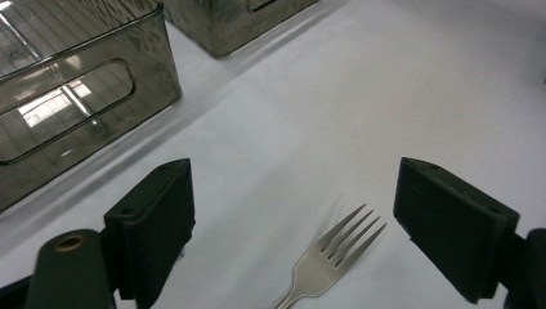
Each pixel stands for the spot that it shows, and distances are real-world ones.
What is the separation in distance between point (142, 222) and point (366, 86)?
0.741 ft

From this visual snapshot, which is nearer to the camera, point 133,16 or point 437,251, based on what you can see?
point 437,251

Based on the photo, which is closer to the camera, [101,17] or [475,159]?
[475,159]

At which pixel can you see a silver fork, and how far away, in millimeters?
[335,247], 174 millimeters

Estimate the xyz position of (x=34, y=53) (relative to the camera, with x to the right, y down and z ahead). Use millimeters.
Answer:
(-198, -84, 231)

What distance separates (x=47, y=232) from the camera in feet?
0.536

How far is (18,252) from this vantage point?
15.7 centimetres

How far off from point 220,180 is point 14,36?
22.6 cm

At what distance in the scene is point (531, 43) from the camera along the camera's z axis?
0.975 feet

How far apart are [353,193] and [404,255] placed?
4.9 centimetres

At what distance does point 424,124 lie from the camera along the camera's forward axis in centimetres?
22.9

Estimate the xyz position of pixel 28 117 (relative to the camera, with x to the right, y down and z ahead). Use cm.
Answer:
(-17.5, -2.6, 19.9)

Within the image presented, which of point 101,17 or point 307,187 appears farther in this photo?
point 101,17

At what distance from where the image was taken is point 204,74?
0.773 ft

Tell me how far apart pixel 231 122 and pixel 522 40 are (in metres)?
0.327

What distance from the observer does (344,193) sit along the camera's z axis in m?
0.193

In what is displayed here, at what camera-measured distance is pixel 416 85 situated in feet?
0.824

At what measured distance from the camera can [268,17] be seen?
252mm
